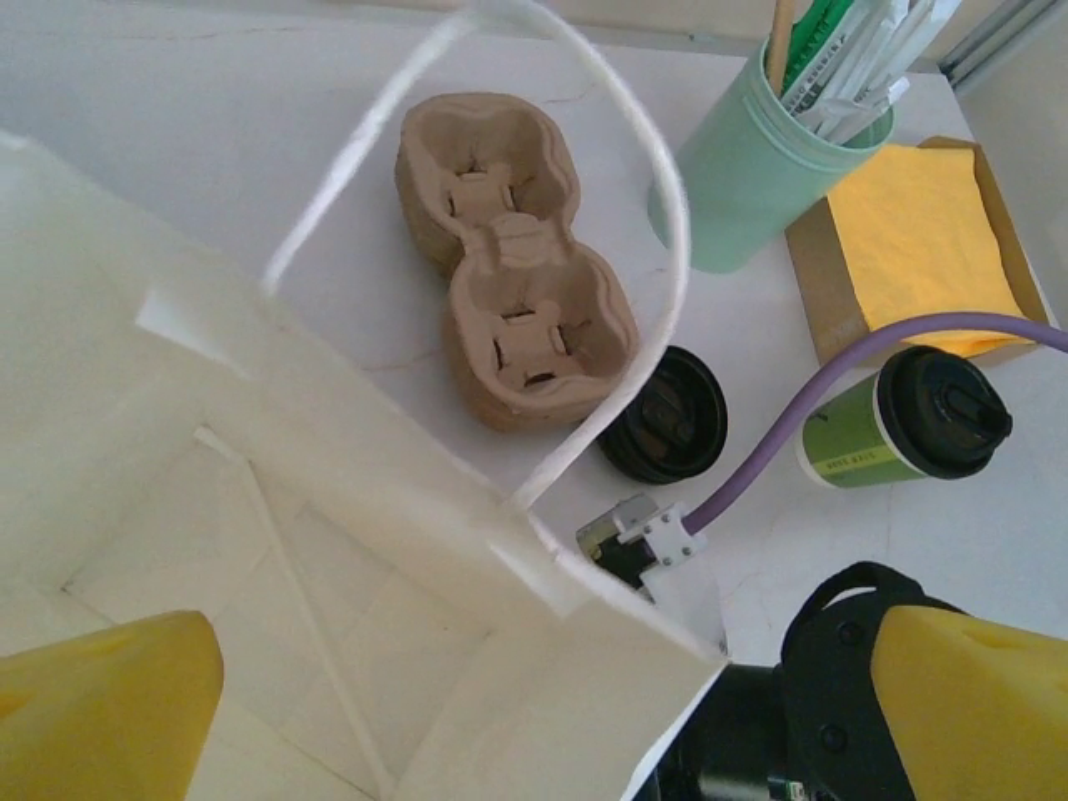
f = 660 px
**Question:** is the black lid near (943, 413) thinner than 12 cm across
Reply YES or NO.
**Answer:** YES

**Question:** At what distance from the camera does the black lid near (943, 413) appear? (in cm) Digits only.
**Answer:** 40.3

